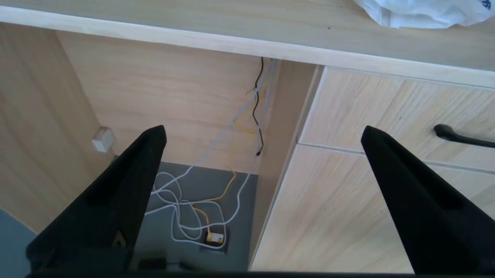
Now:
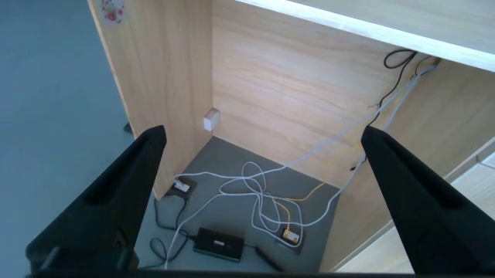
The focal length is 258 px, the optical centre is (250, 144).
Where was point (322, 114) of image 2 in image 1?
[211, 109]
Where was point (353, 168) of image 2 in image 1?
[258, 153]
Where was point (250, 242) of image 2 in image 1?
[174, 258]
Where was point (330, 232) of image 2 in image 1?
[252, 221]
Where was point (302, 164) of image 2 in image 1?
[214, 161]
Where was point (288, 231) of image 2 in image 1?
[210, 233]
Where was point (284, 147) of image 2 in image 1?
[190, 149]
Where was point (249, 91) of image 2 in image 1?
[131, 101]
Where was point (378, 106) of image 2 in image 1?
[254, 90]
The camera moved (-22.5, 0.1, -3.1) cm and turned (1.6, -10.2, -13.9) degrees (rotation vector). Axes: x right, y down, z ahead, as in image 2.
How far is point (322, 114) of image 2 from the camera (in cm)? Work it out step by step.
Same point in image 1: (211, 109)
Lens distortion: small
With the camera's turn undone = (211, 109) rotated by (-1.6, 10.2, 13.9) degrees = (265, 114)
Shift in x = 265 − 322 = -57 px
Pixels from centre = 265 − 250 = 15 px
Depth = (focal length × move right − pixels from centre × move ahead) ÷ shift = (258 × (-22.5) − 15 × (-3.1)) ÷ (-57) = (-5805 − (-46.5)) ÷ (-57) = -5758.5 ÷ (-57) = 101.0 cm
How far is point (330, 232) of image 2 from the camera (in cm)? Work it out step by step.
Same point in image 1: (252, 221)
Lens distortion: small
With the camera's turn undone = (252, 221) rotated by (-1.6, 10.2, 13.9) degrees = (278, 234)
Shift in x = 278 − 330 = -52 px
Pixels from centre = 278 − 250 = 28 px
Depth = (focal length × move right − pixels from centre × move ahead) ÷ shift = (258 × (-22.5) − 28 × (-3.1)) ÷ (-52) = (-5805 − (-86.8)) ÷ (-52) = -5718.2 ÷ (-52) = 110.0 cm
